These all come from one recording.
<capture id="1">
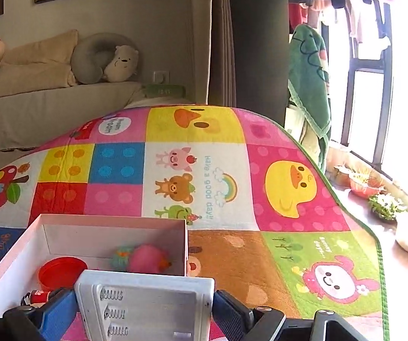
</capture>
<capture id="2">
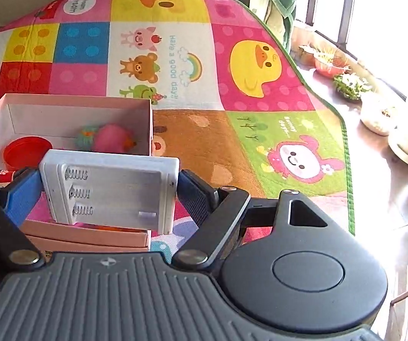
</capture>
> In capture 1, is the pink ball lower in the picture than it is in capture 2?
yes
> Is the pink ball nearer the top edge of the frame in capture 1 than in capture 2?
no
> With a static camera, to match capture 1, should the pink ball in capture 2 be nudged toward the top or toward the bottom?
toward the bottom
